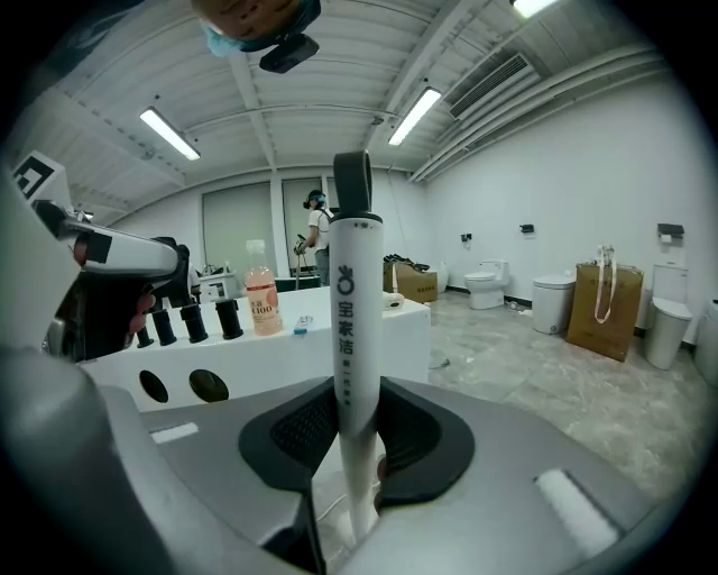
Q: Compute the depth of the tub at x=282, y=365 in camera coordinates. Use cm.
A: Roughly 31.7 cm.
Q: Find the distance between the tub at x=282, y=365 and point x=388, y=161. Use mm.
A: Around 3771 mm, point to point.
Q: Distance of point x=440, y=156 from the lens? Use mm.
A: The camera is 2218 mm from point x=440, y=156.
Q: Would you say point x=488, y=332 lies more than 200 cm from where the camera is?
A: no
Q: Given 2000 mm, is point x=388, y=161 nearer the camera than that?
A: no
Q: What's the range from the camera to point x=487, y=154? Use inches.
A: Estimated at 68.5 in.
